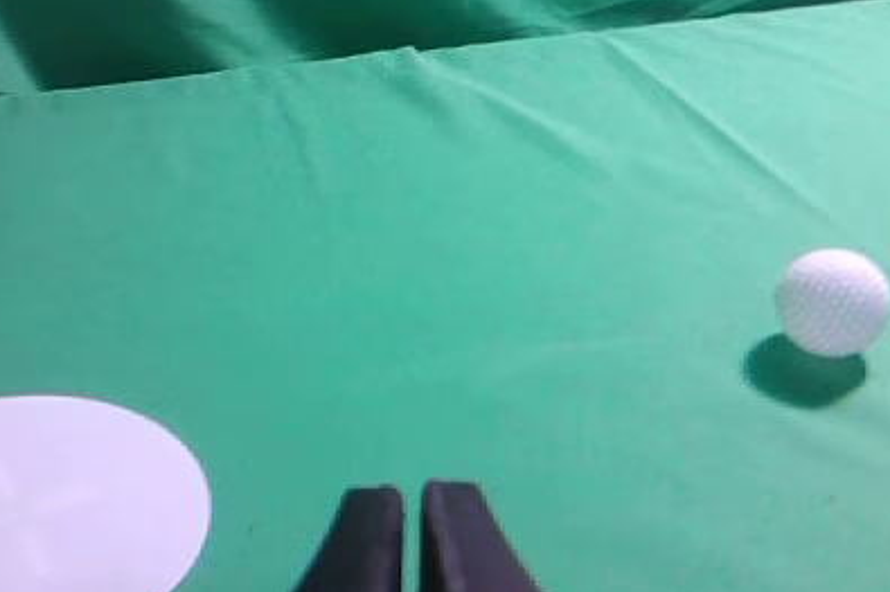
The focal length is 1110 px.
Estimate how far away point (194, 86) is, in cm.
69.3
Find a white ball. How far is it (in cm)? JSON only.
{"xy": [834, 293], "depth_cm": 39.5}
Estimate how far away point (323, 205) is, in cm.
54.4
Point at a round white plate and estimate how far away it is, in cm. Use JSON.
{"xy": [7, 530], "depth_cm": 34.3}
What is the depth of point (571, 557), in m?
0.335
